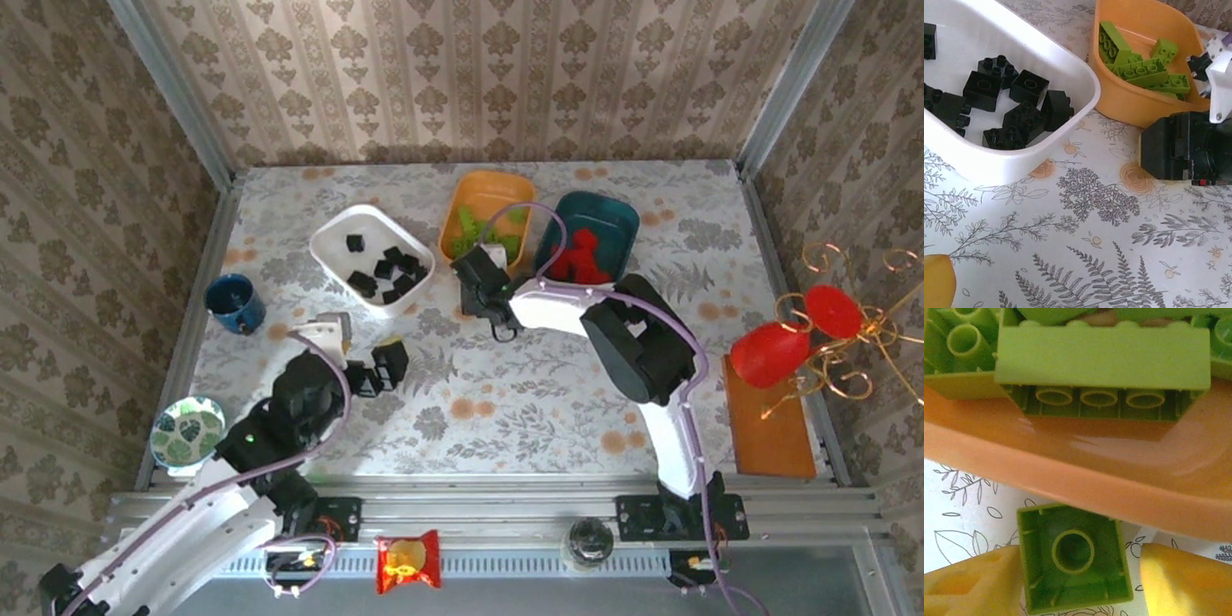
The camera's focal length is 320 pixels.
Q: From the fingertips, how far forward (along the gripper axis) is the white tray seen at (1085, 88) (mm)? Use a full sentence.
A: Counting only the direction the gripper points, the white tray seen at (1085, 88) is ahead of the jaw tips by 257 millimeters.
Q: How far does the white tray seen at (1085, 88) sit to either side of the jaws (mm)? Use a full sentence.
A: I need to move sideways to line up with the white tray seen at (1085, 88), and the move is 26 millimeters to the left.
